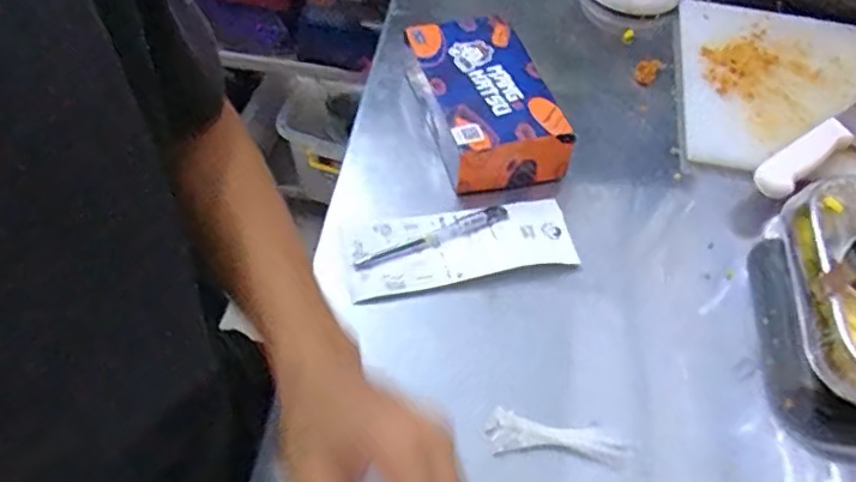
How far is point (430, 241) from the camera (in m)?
0.625
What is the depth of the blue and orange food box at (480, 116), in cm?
69.2
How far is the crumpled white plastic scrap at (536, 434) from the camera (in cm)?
52.9
